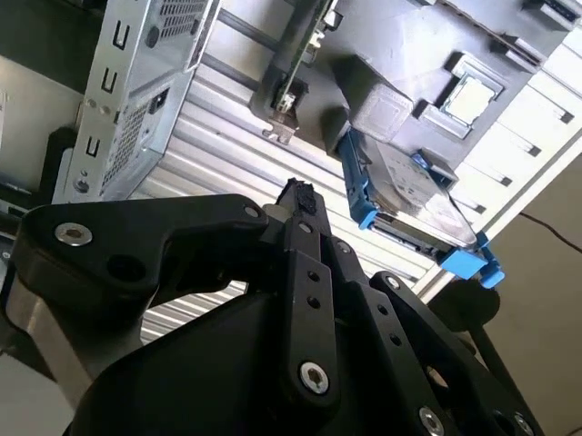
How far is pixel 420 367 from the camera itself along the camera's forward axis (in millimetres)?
77

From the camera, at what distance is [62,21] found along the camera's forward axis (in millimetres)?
254

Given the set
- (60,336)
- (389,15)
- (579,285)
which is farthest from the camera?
(579,285)

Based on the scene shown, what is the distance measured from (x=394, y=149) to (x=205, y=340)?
0.315 metres

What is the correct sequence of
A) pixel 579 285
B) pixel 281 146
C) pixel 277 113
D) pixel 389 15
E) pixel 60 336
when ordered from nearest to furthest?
pixel 60 336 → pixel 277 113 → pixel 389 15 → pixel 281 146 → pixel 579 285

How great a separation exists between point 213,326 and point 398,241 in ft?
0.626

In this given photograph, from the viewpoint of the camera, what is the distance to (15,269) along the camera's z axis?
0.070 metres

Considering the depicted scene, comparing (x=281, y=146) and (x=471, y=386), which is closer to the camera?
(x=471, y=386)

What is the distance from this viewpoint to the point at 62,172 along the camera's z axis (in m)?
0.198

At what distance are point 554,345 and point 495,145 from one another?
6.371 ft

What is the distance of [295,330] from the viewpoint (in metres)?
0.070

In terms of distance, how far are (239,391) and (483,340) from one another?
170.6cm

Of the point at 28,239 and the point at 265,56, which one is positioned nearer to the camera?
the point at 28,239

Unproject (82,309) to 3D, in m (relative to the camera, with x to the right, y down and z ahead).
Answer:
(-0.038, 0.017, 0.066)

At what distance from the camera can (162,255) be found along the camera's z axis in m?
0.077

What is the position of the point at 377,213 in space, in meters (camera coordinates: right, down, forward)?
(0.055, -0.002, 0.227)

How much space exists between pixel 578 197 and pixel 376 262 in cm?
131.3

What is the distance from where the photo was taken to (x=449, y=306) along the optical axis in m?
1.572

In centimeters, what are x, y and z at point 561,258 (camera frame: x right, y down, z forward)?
(113.0, 17.1, 148.2)

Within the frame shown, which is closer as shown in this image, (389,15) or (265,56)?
(389,15)

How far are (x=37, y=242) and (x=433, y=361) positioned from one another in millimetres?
96

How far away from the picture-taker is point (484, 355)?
1.439 metres

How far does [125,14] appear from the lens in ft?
0.510
